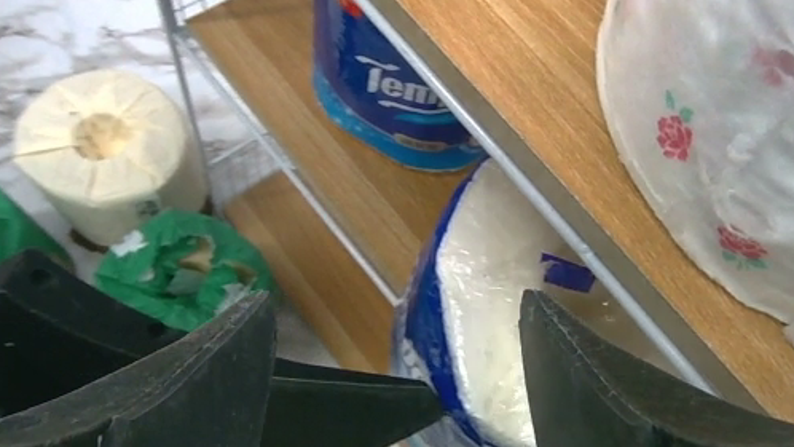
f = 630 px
(1) Along the tool's pointing axis, how far past the tip is the roll at pixel 106,144?
Solution: Around 0.262 m.
(2) How far sideways must you move the gripper to be aligned with the roll at pixel 106,144?
Solution: 0.225 m to the left.
